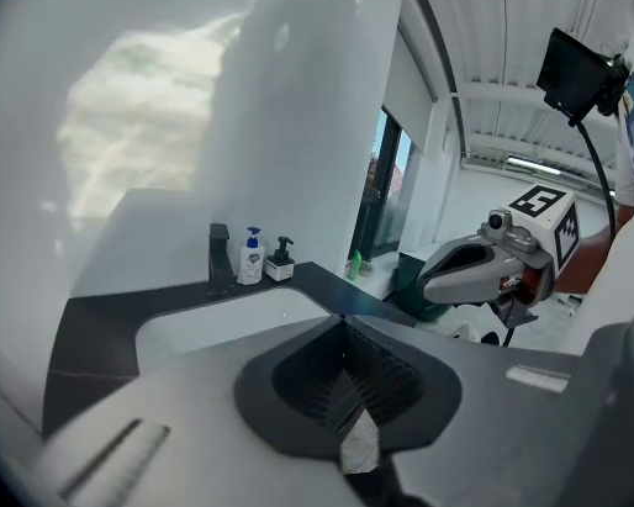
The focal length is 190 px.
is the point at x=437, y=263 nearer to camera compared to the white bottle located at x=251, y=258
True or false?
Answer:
true
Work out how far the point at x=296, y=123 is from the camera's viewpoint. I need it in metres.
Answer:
Somewhere near 0.498m.
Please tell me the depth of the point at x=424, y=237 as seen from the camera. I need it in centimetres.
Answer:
Estimated at 241.6cm.
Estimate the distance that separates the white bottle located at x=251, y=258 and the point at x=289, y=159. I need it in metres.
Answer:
Around 0.320m, point to point.
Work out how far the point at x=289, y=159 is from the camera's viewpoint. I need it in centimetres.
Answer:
54.1cm.
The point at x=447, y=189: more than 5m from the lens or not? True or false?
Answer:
false
